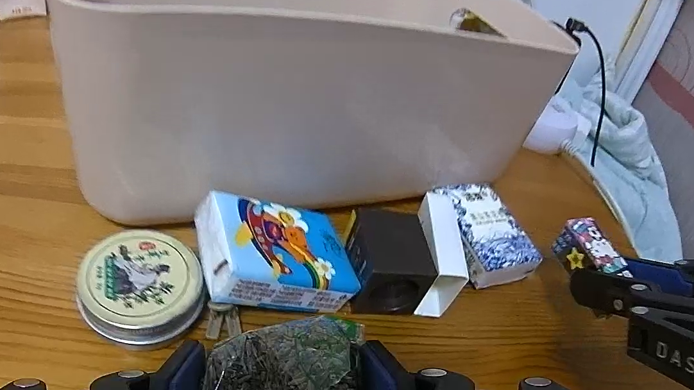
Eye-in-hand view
> Perspective aside, which is smaller, the dark cube box at <385, 243> or the beige bin at <300, 67>?
The dark cube box.
> At a 0.14 metres opening, is the blue cartoon tissue pack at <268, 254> too wide for the gripper fingers? Yes or no?
No.
> quick one: does the round tin at <140, 281> move right or left to get to the beige bin at <300, 67>?
Right.
> On the screen, to get to the beige bin at <300, 67>, which vertical direction does the blue cartoon tissue pack need to take?
Up.
